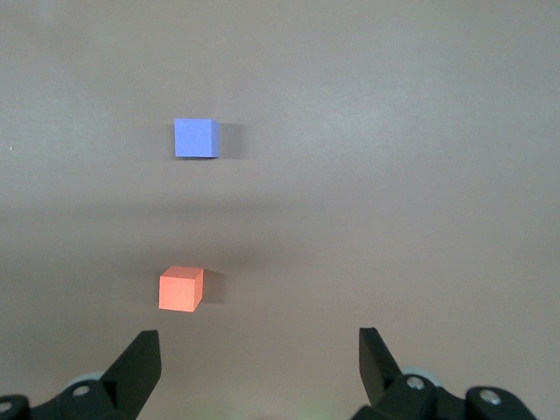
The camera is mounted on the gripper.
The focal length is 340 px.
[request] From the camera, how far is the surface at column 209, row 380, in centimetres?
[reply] 68 centimeters.
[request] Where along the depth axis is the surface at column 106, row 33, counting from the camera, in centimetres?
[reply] 57 centimeters.
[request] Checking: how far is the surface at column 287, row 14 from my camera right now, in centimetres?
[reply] 56 centimeters.
